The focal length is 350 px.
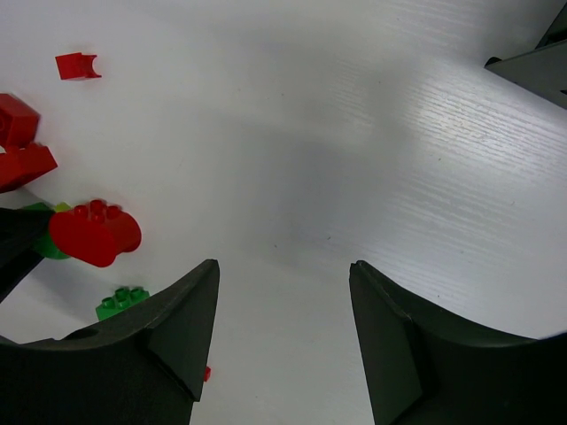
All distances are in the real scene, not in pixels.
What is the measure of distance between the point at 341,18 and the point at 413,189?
114mm

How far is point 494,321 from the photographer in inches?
9.47

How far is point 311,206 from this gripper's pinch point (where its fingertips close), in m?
0.106

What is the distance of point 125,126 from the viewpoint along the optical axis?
26.8 centimetres

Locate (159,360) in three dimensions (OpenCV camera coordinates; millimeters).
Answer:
(-30, 33, 78)

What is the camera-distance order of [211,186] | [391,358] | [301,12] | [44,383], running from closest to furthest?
[44,383], [391,358], [301,12], [211,186]

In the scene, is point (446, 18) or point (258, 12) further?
point (258, 12)

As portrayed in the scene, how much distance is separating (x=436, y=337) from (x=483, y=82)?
18.4cm

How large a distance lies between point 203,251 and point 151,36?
0.532 feet

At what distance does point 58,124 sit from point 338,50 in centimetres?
23.3

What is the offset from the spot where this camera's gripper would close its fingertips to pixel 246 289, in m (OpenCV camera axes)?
(-0.033, 0.039, 0.138)

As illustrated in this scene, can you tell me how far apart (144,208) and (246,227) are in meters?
0.091

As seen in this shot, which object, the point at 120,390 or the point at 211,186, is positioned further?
the point at 211,186

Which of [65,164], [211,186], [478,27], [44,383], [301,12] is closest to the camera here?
[44,383]

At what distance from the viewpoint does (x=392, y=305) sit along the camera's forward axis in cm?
9.3

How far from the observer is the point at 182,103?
0.821 feet

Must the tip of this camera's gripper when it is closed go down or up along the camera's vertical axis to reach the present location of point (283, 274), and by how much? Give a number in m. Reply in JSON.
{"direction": "down", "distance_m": 0.024}

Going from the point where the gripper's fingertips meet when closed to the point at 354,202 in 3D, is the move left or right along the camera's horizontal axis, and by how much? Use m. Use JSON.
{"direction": "right", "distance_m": 0.047}

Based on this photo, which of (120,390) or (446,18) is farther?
(446,18)

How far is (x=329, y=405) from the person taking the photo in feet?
0.994

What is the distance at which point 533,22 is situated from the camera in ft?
0.603

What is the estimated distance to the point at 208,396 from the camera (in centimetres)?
33.9

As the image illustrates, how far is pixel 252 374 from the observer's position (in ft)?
1.033

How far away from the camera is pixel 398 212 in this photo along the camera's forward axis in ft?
0.769

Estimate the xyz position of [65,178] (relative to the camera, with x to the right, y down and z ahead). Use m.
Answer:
(-0.196, -0.033, 0.300)

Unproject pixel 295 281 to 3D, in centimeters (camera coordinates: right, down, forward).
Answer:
(0.4, 5.0, 27.2)

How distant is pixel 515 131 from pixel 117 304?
32.1cm
